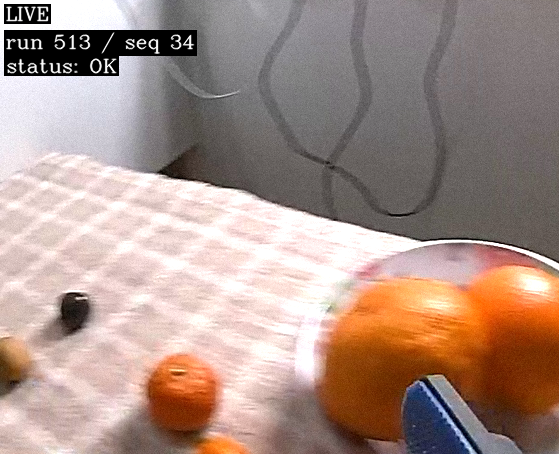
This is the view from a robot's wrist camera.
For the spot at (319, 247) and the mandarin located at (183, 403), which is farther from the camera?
spot at (319, 247)
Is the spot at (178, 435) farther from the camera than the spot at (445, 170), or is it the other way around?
spot at (445, 170)
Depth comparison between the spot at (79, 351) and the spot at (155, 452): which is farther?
spot at (79, 351)
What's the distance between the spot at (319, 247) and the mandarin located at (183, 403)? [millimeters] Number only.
167
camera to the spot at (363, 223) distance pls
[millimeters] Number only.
701
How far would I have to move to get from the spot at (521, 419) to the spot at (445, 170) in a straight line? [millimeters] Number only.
437
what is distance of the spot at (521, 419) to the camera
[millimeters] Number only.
231
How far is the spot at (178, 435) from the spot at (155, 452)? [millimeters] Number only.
15
